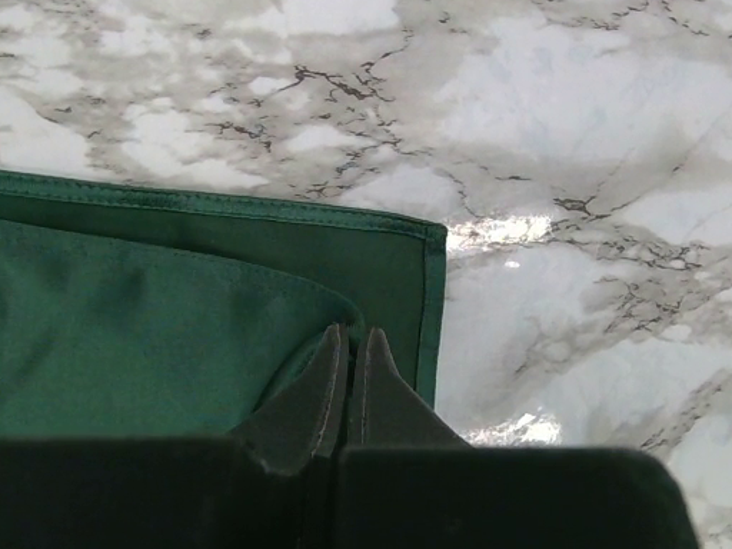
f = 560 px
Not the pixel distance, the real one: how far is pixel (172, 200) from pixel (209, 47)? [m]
About 0.055 m
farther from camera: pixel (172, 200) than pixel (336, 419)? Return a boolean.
True
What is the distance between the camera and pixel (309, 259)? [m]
About 0.204 m
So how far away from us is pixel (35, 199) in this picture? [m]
About 0.191 m
